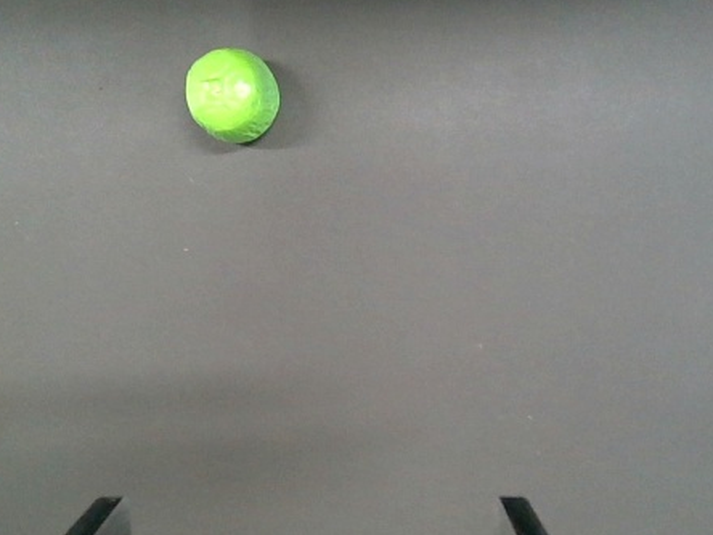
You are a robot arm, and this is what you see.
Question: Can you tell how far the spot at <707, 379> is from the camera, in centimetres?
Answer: 59.5

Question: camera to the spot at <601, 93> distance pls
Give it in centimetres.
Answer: 56.3

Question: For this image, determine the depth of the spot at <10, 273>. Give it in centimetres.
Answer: 58.9

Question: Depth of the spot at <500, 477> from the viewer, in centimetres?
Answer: 60.9

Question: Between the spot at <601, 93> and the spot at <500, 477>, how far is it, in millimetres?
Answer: 373

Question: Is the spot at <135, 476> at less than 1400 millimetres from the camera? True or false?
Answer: true

